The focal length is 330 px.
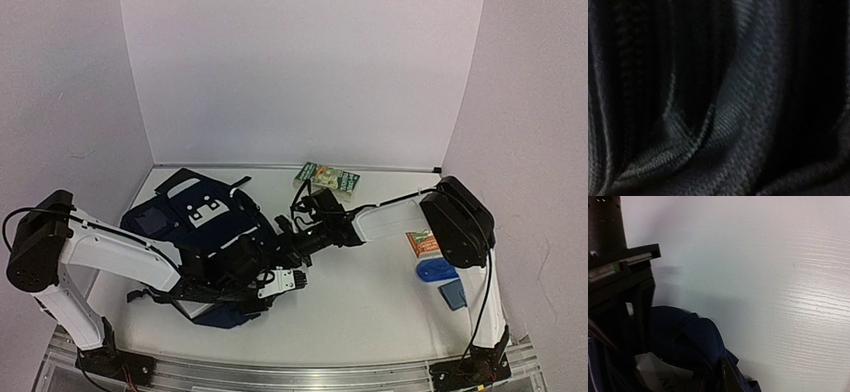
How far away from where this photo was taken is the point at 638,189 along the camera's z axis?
0.077 meters

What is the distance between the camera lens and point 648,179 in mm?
76

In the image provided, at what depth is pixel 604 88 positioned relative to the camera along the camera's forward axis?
65 mm

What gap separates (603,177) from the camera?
0.244 feet

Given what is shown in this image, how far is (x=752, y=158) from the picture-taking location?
6.2cm
